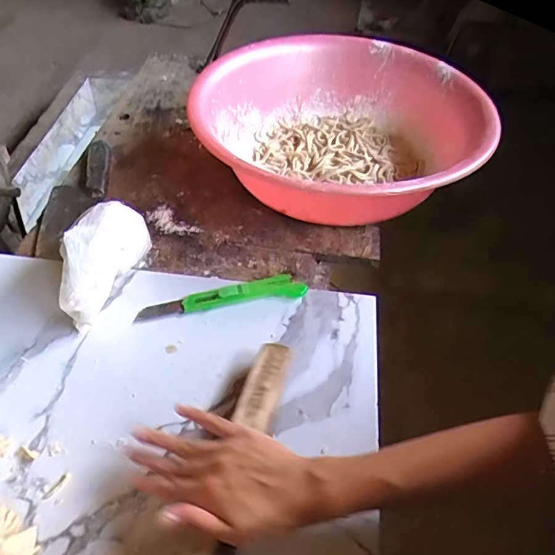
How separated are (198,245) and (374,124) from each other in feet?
1.29

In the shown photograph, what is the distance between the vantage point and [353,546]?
1.264 ft

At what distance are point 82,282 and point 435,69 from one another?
615mm

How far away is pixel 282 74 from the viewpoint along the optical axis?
0.78 m

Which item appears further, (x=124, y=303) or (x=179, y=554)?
(x=124, y=303)

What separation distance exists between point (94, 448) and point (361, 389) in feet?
0.86

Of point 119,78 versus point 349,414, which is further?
point 119,78

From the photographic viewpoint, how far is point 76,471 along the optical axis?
0.42 m

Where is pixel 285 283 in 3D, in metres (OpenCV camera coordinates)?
(0.009, 0.008, 0.559)

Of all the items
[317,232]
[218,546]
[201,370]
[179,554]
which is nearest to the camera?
[218,546]

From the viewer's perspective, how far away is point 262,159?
2.421ft

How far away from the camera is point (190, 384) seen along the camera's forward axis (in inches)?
18.85

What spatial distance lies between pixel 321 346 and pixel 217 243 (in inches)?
8.32

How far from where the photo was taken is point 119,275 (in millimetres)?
556

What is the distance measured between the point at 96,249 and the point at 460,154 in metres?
0.61

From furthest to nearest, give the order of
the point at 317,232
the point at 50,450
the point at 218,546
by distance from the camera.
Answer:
the point at 317,232, the point at 50,450, the point at 218,546

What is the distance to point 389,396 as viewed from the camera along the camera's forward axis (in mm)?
1862

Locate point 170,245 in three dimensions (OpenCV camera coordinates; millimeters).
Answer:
(-141, -42, 620)

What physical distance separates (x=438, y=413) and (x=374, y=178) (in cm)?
142.8

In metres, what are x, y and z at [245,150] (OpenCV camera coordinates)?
(-0.050, -0.200, 0.741)

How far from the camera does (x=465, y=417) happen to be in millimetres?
1844

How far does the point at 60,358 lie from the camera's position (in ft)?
1.62
